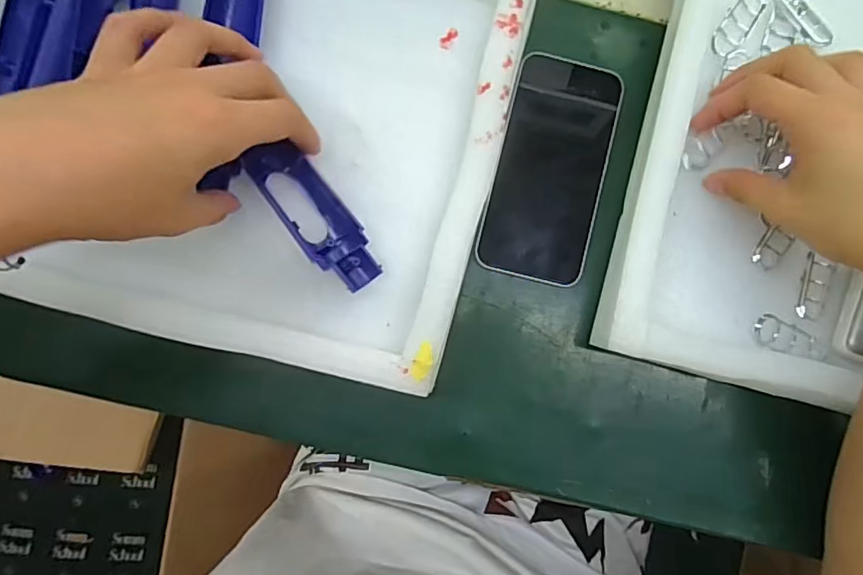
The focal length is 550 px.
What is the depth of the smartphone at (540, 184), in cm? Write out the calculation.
Edges: (578, 63), (523, 278)
Physical size across the view ≈ 15.6 cm
Apparent size = √((578 − 523)² + (278 − 63)²) = 222 px
Distance = focal length × physical size ÷ apparent size = 550 × 15.6 ÷ 222 = 38.6 cm
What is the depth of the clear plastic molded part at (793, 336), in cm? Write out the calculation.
Edges: (753, 324), (824, 355)
Physical size across the view ≈ 5.1 cm
Apparent size = √((824 − 753)² + (355 − 324)²) = 77 px
Distance = focal length × physical size ÷ apparent size = 550 × 5.1 ÷ 77 = 36.4 cm
